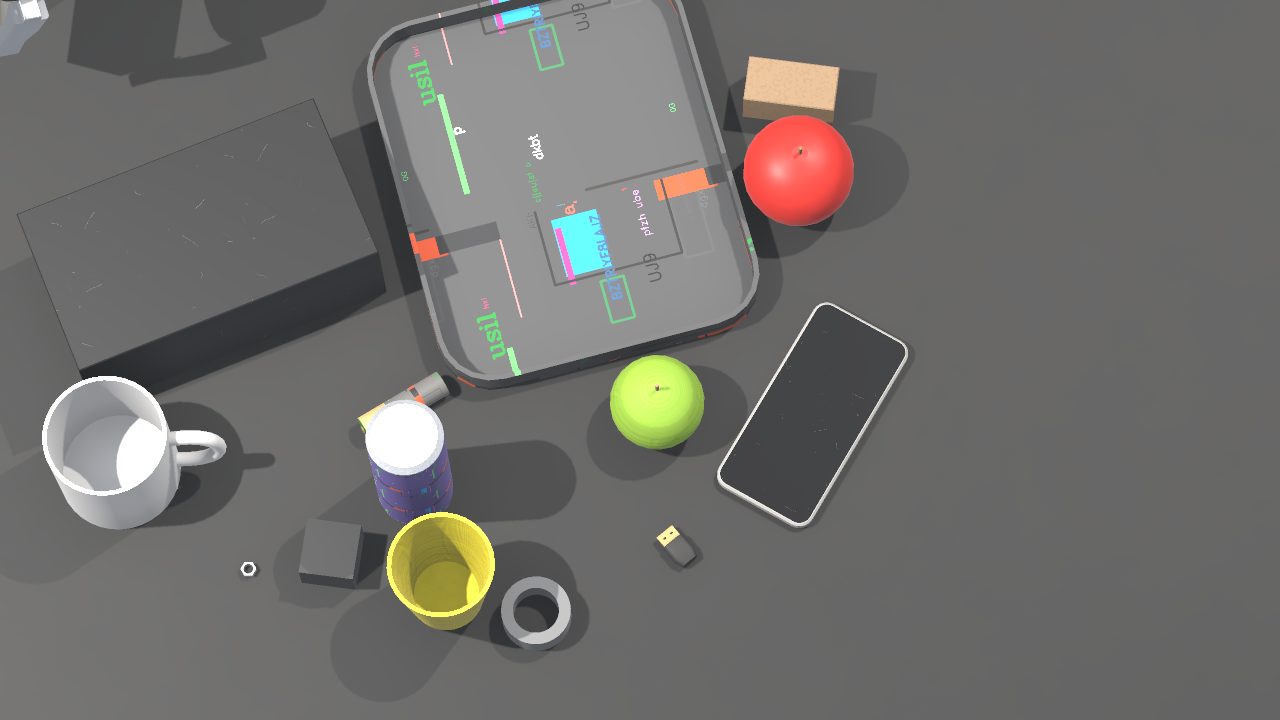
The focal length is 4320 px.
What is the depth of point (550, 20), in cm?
313.6
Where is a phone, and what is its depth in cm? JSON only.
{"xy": [812, 415], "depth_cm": 304.0}
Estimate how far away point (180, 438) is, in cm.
296.6
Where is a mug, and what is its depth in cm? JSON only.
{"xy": [118, 452], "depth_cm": 304.0}
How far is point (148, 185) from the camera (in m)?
3.01
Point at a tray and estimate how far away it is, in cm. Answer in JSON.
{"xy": [561, 184], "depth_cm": 309.8}
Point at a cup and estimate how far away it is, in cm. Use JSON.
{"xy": [441, 569], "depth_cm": 301.2}
